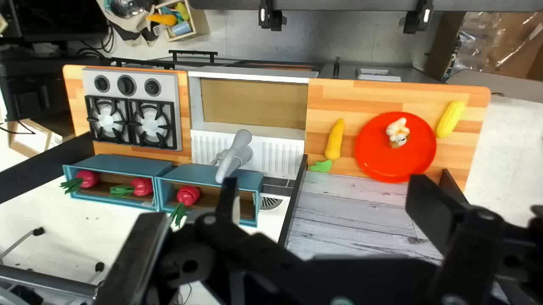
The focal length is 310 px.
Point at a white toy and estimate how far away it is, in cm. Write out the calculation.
Pixel: (398, 131)
Edges: (394, 121), (403, 144)
Size in pixels = √((403 - 394)² + (144 - 121)²) = 25 px
Actual size ≈ 5.8 cm
Distance = focal length · actual size / size in pixels = 310 · 5.8 / 25 = 71.9 cm
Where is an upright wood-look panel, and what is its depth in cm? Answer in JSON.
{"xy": [347, 216], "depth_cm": 66.1}
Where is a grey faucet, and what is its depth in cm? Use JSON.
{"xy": [235, 154], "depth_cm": 72.8}
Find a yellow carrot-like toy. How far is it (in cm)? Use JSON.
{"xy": [335, 139], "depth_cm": 78.2}
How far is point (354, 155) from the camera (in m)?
0.807
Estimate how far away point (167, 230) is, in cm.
10.8
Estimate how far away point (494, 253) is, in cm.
9.0
